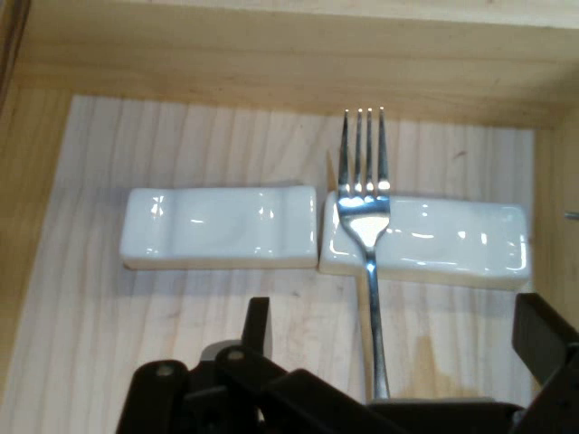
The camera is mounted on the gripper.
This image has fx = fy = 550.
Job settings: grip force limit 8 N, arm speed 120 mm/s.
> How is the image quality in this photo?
Slightly soft, with bright glare spots
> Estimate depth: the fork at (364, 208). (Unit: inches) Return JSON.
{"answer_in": 11.1}
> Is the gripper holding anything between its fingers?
No, its fingers are open with nothing gripped between them.
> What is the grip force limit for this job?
8 N
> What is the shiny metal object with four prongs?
A fork
